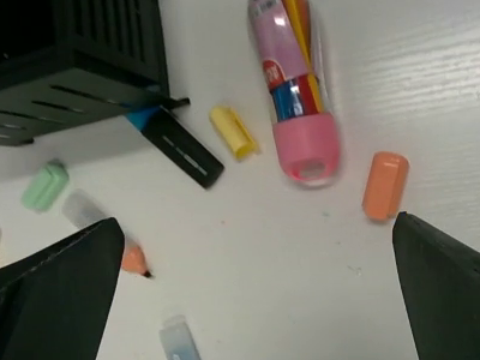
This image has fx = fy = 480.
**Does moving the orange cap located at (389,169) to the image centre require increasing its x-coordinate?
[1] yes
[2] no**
[2] no

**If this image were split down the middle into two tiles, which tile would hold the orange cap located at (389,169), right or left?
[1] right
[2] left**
[1] right

